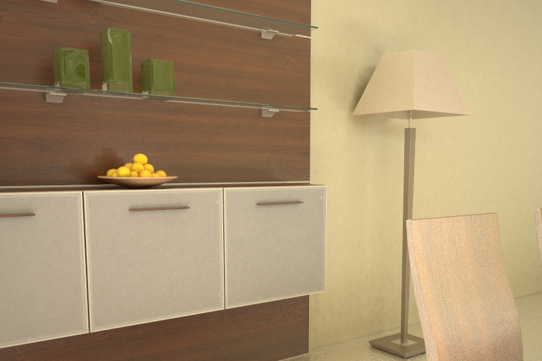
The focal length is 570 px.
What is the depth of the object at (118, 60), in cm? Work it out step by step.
Opposite edges: (115, 28), (117, 91)
Real size: about 26.7 cm
Size in the image = sqrt((117 - 115)^2 + (91 - 28)^2) = 63 px
Distance = focal length * real size / size in the image = 570 * 26.7 / 63 = 241.6 cm
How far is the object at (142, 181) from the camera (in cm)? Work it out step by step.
Opposite edges: (97, 178), (177, 178)
Real size: about 34.8 cm
Size in the image = 177 - 97 = 80 px
Distance = focal length * real size / size in the image = 570 * 34.8 / 80 = 247.9 cm
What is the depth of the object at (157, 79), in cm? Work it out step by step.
Opposite edges: (157, 59), (157, 95)
Real size: about 16.0 cm
Size in the image = 95 - 59 = 36 px
Distance = focal length * real size / size in the image = 570 * 16.0 / 36 = 253.3 cm
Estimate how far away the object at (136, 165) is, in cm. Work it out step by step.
Opposite edges: (106, 172), (165, 172)
Real size: about 25.9 cm
Size in the image = 165 - 106 = 59 px
Distance = focal length * real size / size in the image = 570 * 25.9 / 59 = 250.2 cm
